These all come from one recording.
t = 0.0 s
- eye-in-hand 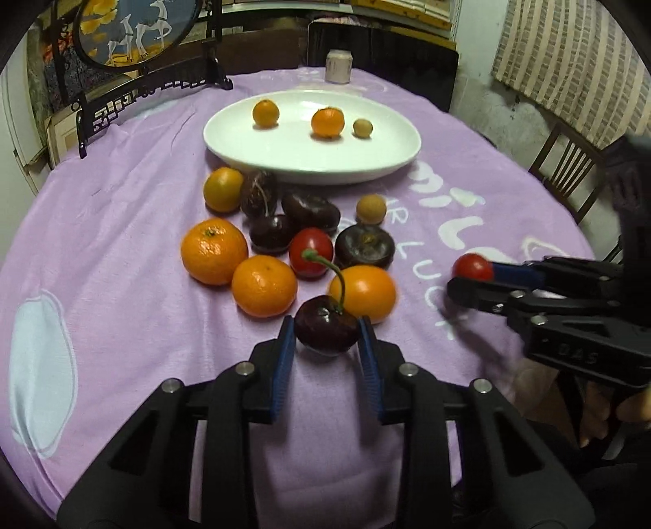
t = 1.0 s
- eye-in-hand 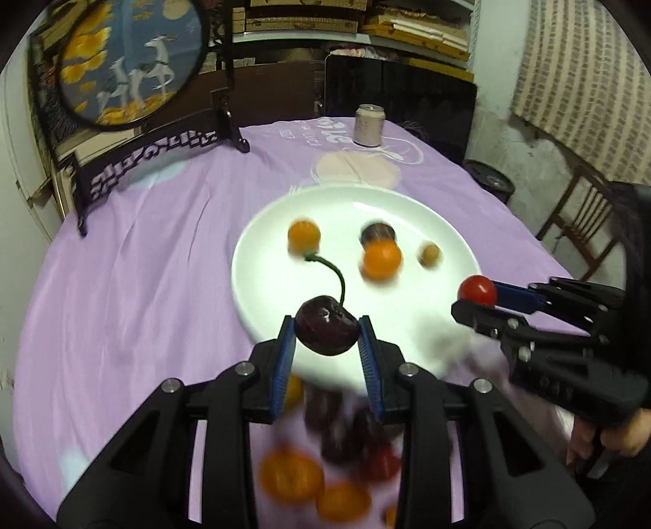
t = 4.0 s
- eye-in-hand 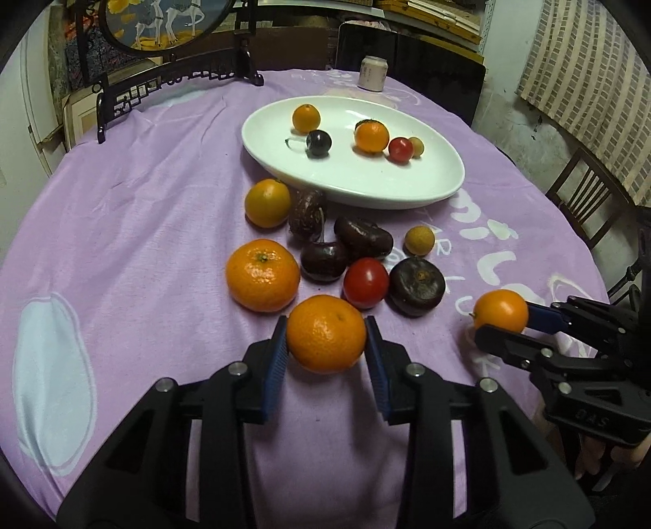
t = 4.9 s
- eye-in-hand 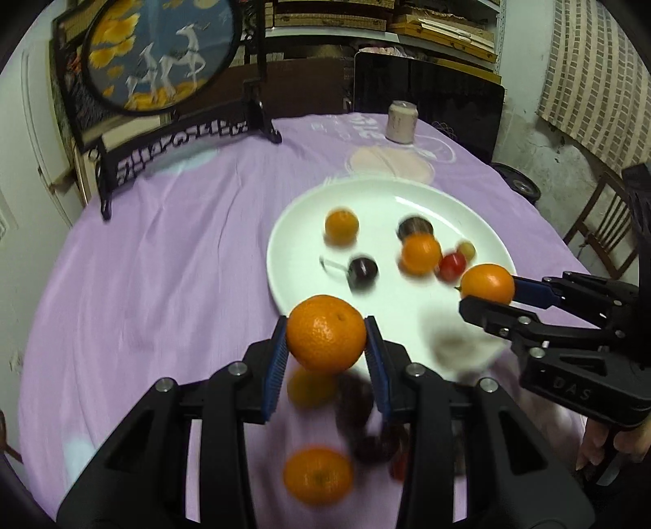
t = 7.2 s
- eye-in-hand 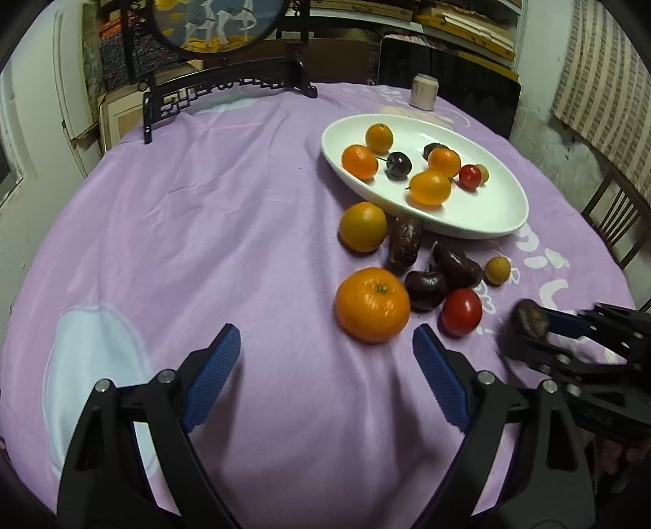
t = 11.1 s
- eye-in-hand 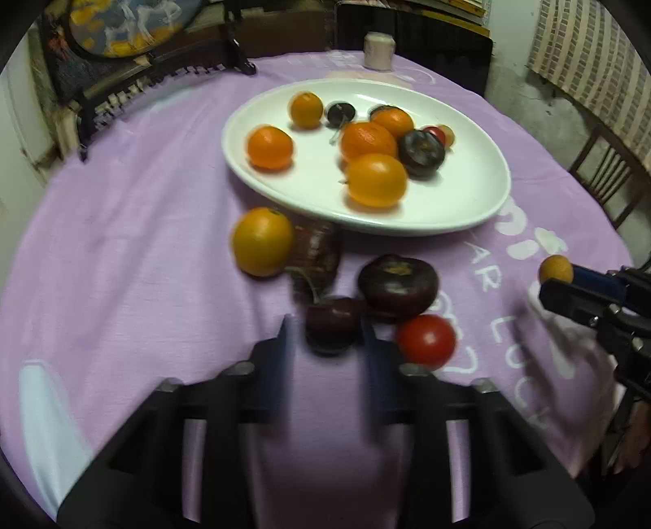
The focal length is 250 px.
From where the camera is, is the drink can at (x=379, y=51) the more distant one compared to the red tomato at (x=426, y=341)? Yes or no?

Yes

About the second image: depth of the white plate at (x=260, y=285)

~9.1 in

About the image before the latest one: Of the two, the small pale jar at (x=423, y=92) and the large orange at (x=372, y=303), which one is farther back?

The small pale jar

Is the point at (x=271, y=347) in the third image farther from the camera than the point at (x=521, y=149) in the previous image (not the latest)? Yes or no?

No

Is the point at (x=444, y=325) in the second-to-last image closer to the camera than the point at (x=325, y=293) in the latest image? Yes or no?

No

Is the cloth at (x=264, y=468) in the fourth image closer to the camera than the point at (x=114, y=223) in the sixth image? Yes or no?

Yes

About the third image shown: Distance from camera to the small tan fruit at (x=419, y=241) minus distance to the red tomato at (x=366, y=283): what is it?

~1.5 in

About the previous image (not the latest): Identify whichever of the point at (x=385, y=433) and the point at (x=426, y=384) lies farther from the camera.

The point at (x=426, y=384)

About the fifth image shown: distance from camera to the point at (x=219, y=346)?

~3.6 in

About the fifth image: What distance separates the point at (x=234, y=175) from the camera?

~9.7 in

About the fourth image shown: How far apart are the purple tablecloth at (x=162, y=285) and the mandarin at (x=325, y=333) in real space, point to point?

~8.3 in

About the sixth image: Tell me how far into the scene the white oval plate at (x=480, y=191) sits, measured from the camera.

~6.8 in

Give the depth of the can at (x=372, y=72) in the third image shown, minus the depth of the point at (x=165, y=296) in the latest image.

13.4 in

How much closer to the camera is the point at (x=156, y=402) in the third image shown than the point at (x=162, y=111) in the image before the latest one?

12.6 in

